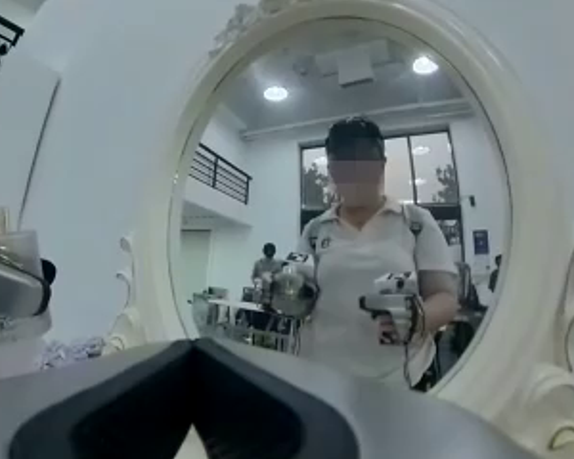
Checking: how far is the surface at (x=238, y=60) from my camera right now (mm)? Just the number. 444
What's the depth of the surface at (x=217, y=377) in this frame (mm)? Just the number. 93
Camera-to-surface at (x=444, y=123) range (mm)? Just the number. 337
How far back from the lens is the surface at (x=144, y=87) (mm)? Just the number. 562
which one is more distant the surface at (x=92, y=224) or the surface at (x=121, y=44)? surface at (x=121, y=44)
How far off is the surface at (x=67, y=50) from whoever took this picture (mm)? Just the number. 912
